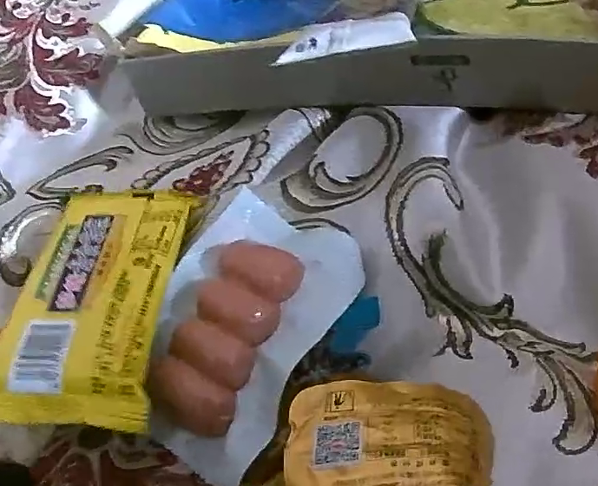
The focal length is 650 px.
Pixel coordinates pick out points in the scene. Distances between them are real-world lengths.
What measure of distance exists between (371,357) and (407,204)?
0.178 feet

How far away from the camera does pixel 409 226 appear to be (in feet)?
0.715

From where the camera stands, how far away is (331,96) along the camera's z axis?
0.915 ft

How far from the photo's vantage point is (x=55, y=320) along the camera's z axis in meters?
0.199

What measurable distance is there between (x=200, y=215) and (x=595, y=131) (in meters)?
0.151

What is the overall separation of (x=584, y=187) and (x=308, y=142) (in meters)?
0.111

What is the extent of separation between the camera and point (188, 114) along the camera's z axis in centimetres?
34.1

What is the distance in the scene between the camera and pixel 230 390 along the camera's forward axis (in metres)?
0.195

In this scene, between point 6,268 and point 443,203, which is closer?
point 443,203

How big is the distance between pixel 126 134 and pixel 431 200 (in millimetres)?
190

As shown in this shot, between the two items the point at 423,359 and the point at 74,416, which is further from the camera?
the point at 423,359

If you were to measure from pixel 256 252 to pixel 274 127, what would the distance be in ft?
0.281

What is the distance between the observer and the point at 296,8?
39.1cm

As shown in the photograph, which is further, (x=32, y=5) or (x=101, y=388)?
(x=32, y=5)

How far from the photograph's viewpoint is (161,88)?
1.043 ft

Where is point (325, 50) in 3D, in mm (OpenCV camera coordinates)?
(7, -62, 204)

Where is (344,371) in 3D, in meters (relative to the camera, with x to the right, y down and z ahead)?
(0.014, 0.040, 0.202)

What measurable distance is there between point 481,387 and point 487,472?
0.049m

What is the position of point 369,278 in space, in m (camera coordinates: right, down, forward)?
(0.023, 0.012, 0.216)

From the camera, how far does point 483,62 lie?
0.771 ft

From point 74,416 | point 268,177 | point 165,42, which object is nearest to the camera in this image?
point 74,416

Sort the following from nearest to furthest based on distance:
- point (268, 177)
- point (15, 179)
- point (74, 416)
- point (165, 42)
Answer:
point (74, 416) < point (268, 177) < point (15, 179) < point (165, 42)

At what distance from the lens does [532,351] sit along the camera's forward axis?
0.197m
